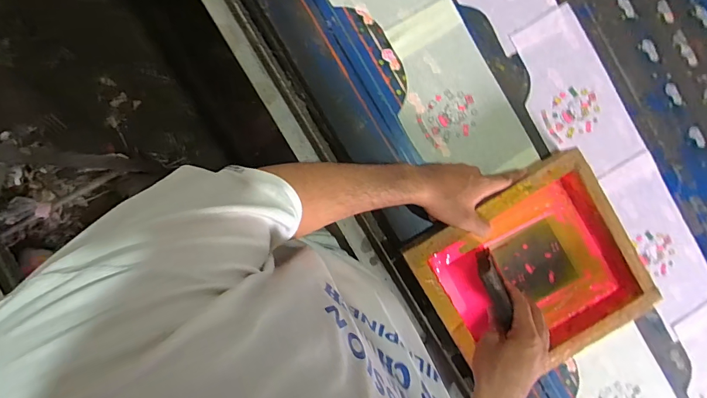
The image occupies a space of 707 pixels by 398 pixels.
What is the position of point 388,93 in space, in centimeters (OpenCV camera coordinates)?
(5.1, -15.5, 58.7)

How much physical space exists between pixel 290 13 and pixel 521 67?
1.155 ft

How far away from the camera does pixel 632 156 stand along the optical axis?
2.006ft

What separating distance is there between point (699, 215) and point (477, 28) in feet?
1.496

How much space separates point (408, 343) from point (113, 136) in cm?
155.0

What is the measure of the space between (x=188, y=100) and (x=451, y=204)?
1.311 meters

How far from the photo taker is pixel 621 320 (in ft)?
1.867

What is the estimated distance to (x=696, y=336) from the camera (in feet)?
2.080

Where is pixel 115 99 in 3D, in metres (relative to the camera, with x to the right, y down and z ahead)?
(-0.915, -0.382, 1.528)

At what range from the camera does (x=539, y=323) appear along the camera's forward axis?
0.491m

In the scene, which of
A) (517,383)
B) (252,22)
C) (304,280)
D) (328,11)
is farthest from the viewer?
(252,22)

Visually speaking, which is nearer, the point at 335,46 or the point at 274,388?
the point at 274,388

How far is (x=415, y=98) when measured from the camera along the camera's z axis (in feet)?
1.930

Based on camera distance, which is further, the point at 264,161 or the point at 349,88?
the point at 264,161

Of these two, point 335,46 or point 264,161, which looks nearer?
point 335,46

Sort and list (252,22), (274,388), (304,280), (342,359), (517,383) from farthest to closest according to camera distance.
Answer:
1. (252,22)
2. (517,383)
3. (304,280)
4. (342,359)
5. (274,388)

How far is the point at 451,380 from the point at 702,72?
0.614m

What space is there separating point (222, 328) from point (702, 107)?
773 millimetres

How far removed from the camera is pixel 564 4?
0.602 metres

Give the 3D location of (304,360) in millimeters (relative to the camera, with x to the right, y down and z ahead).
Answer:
(-27, 90, 220)

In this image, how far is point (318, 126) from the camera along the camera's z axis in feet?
2.068

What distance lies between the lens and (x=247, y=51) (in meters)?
0.577

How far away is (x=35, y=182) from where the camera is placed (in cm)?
151.0
